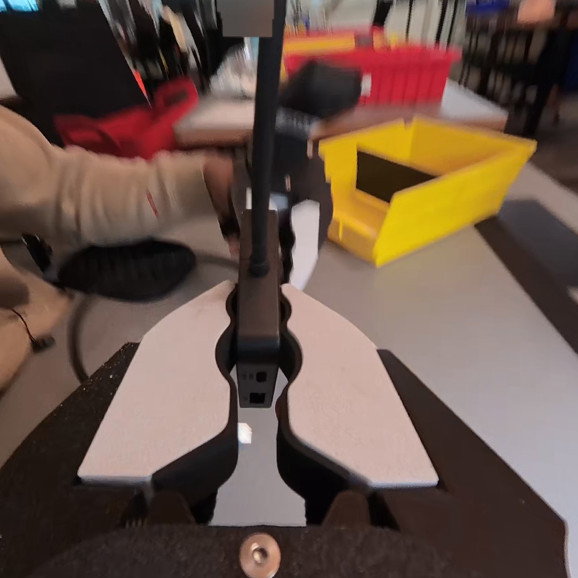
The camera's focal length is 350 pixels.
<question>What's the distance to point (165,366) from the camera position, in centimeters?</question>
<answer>8.4 centimeters</answer>
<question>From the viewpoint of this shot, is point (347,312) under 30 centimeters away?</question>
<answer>No</answer>
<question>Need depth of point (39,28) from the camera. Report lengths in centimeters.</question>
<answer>97.1 centimeters</answer>
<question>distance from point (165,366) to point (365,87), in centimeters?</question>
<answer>100.4 centimeters</answer>
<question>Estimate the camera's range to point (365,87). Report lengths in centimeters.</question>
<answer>92.3 centimeters</answer>
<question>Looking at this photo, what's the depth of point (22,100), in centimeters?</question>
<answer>69.3 centimeters</answer>
